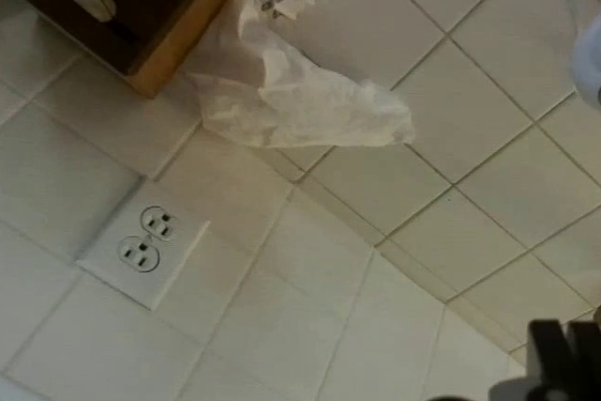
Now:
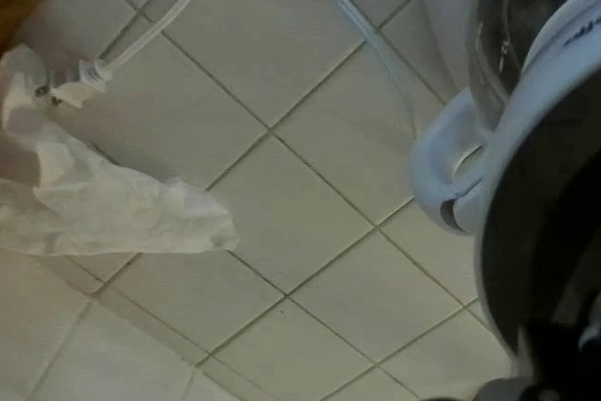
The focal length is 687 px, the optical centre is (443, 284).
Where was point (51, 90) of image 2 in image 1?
[274, 5]
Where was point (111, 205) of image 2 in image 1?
[316, 103]
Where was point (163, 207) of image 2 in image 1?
[356, 105]
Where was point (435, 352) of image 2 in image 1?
[583, 241]
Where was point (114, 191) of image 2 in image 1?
[319, 90]
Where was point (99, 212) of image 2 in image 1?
[307, 109]
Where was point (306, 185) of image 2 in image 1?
[475, 84]
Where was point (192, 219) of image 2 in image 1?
[379, 115]
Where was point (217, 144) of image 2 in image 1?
[402, 48]
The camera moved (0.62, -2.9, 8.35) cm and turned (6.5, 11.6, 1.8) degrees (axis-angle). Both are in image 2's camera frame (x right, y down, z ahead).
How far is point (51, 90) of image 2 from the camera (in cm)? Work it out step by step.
Same point in image 1: (274, 5)
Lens distortion: small
With the camera's turn undone = (274, 5) rotated by (-6.5, -11.6, -1.8) degrees = (119, 83)
Shift in x = 119 - 51 = 68 px
Pixels from centre = 119 - 443 = -324 px
Depth = (focal length * move right - pixels from centre * move ahead) / shift = (687 * 0.62 - (-324) * 8.35) / 68 = (425.94 - (-2705.4)) / 68 = 3131.34 / 68 = 46.0 cm
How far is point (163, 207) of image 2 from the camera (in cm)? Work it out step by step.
Same point in image 1: (356, 105)
Lens distortion: small
With the camera's turn undone = (356, 105) rotated by (-6.5, -11.6, -1.8) degrees = (208, 185)
Shift in x = 208 - 163 = 45 px
Pixels from centre = 208 - 443 = -235 px
Depth = (focal length * move right - pixels from centre * move ahead) / shift = (687 * 0.62 - (-235) * 8.35) / 45 = (425.94 - (-1962.25)) / 45 = 2388.19 / 45 = 53.1 cm
